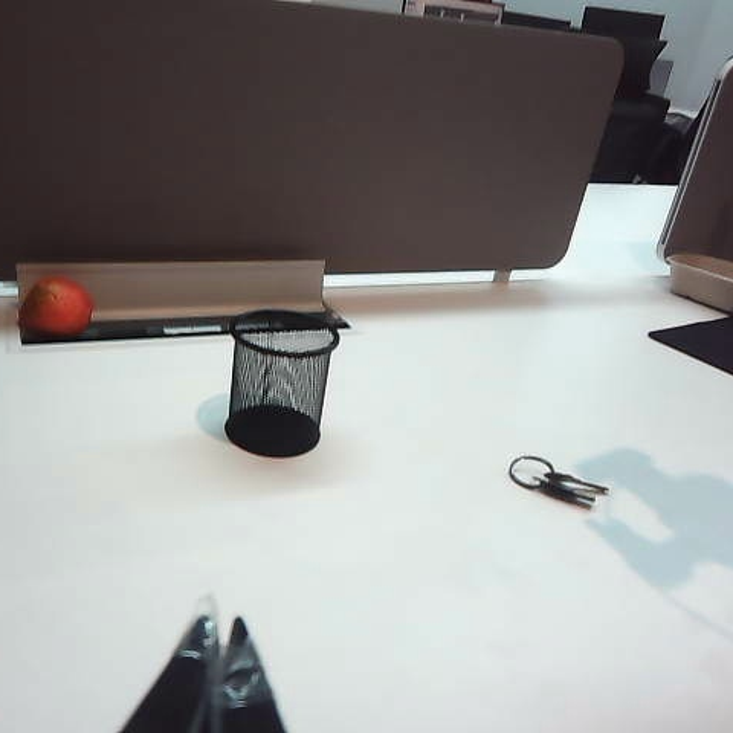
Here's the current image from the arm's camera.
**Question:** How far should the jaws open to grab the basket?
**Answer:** About 0.079 m.

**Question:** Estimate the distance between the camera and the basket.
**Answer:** The depth is 0.547 m.

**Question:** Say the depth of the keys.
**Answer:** Somewhere near 0.572 m.

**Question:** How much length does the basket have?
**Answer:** My estimate is 0.124 m.

